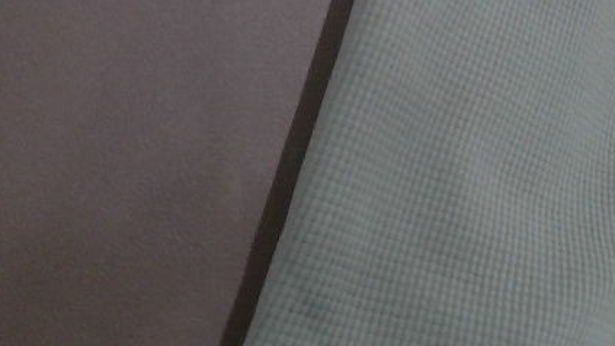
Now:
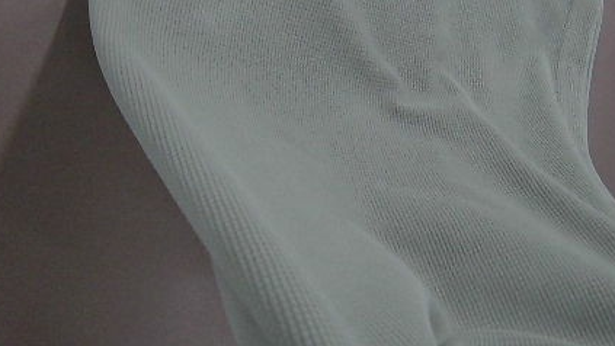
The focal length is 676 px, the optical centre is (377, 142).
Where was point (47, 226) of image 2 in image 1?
out of view
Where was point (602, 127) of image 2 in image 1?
out of view
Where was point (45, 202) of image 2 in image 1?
out of view
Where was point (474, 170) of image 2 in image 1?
out of view
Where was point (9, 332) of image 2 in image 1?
out of view
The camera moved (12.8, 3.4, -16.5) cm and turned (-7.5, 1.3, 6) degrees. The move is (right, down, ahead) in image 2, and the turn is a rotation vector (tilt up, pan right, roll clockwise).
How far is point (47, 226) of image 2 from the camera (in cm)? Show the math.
Same point in image 1: out of view, so can't triangulate
Depth by eye ~ 31.2 cm
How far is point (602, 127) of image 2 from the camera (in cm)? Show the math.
Same point in image 1: out of view, so can't triangulate
Depth by eye ~ 50.6 cm
